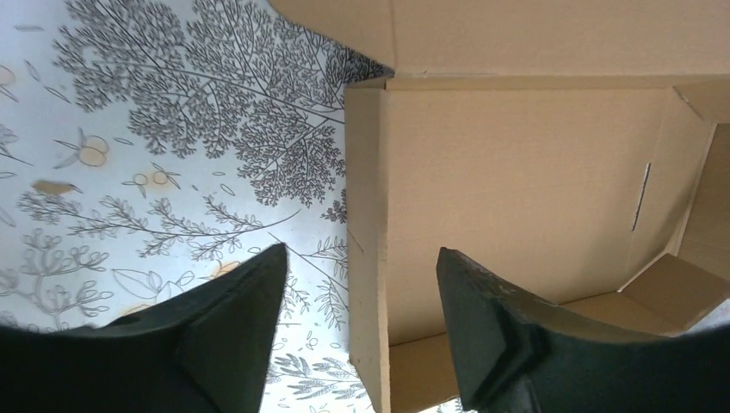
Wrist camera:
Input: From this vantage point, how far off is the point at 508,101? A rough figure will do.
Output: 24 centimetres
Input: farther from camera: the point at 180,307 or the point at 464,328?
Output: the point at 464,328
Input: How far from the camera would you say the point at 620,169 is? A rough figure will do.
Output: 29 centimetres
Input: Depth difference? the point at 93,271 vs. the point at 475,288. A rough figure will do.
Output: 9 centimetres
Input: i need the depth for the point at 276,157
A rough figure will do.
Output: 20 centimetres
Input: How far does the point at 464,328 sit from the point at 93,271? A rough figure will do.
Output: 19 centimetres
